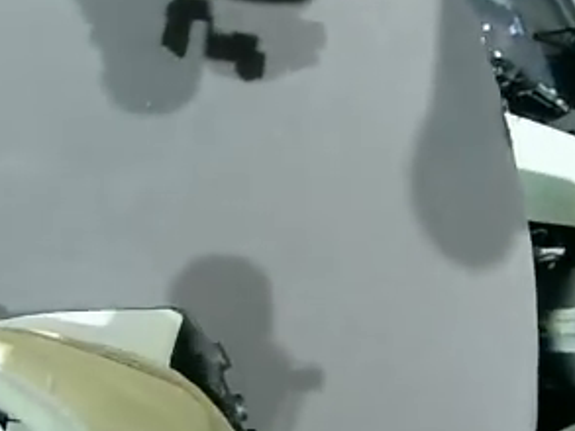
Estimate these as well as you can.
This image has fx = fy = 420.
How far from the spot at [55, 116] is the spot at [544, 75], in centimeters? 205.1
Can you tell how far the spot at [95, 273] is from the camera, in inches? 10.3
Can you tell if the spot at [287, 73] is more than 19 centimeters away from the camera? Yes.
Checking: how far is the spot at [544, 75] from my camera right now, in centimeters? 164.2
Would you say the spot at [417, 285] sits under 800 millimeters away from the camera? Yes.
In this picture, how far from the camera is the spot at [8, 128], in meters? 0.268
